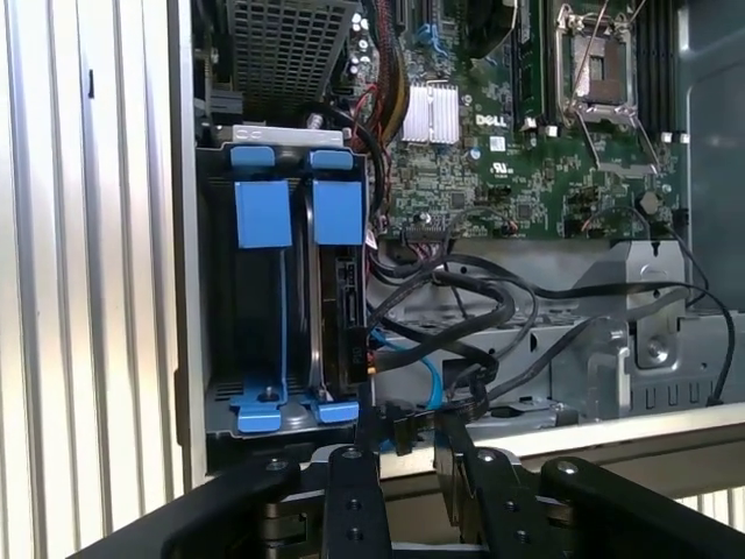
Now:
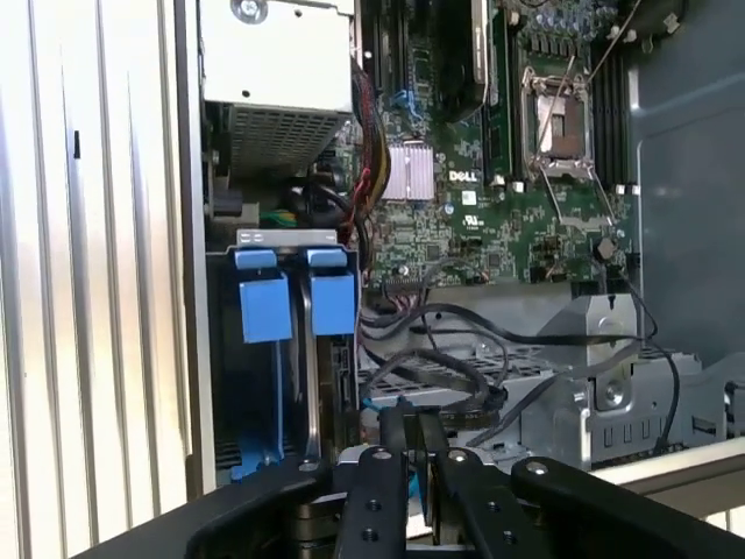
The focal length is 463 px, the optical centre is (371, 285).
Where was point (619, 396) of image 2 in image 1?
[664, 353]
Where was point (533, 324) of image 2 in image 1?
[567, 280]
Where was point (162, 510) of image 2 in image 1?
[172, 460]
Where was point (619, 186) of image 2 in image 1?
[665, 134]
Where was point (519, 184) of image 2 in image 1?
[553, 128]
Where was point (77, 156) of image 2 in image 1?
[91, 96]
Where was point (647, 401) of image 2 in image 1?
[696, 361]
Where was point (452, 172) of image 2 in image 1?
[479, 116]
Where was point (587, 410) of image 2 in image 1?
[626, 351]
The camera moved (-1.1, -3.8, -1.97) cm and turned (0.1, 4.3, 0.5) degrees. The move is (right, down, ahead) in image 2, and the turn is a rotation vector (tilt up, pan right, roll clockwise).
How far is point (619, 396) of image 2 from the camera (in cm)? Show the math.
In image 1: (664, 353)
Lens distortion: small
Corrected for the turn = (664, 353) rotated by (-0.1, -4.3, -0.5) degrees = (618, 349)
Shift in y = 349 - 396 = -47 px
Pixels from centre = 349 - 285 = 64 px
Depth = (focal length × move down - pixels from centre × move ahead) / shift = (463 × (-3.8) - 64 × (-1.97)) / (-47) = (-1759.4 - (-126.08)) / (-47) = -1633.32 / (-47) = 34.8 cm
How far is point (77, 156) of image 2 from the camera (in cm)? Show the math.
In image 1: (91, 96)
Lens distortion: small
Corrected for the turn = (91, 96) rotated by (-0.1, -4.3, -0.5) degrees = (40, 90)
Shift in y = 90 - 156 = -66 px
Pixels from centre = 90 - 285 = -195 px
Depth = (focal length × move down - pixels from centre × move ahead) / shift = (463 × (-3.8) - (-195) × (-1.97)) / (-66) = (-1759.4 - 384.15) / (-66) = -2143.55 / (-66) = 32.5 cm
